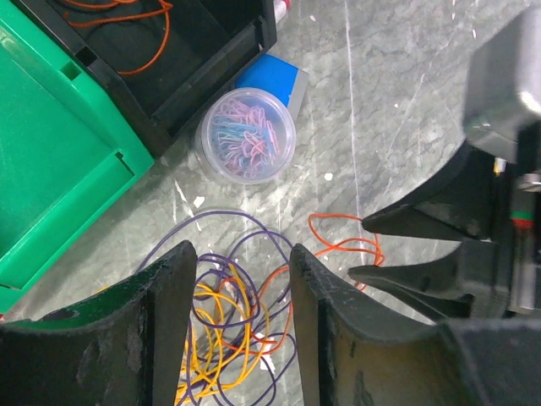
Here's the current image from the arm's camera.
How much distance lies between the surface at (234, 100) and the surface at (305, 196), point to point in cm? No need to be exact.
Somewhere around 11 centimetres.
Determine the distance from the surface at (253, 160) to the blue block near (272, 77). Answer in cm. No need to be exact.
Roughly 7 centimetres in a straight line.
At what distance from the camera does the blue block near (272, 77) appear in cm? No need to be exact.
Around 26 centimetres.
If I drew a straight line from the surface at (48, 296) to the surface at (222, 67), how long would it be in cm? No need to be exact.
~18 centimetres
Judging from the image, how far is the surface at (230, 170) from the surface at (385, 147) in cm? No need to be exact.
Straight line: 17 centimetres.
is the surface at (48, 296) closer than 17 centimetres to the camera
no
Where along the depth axis is the surface at (253, 160), counting from the camera in cm? No need to be exact.
Roughly 24 centimetres from the viewpoint.
How far back from the lens is the surface at (222, 67) in cm? No need to be exact.
It's 23 centimetres away.
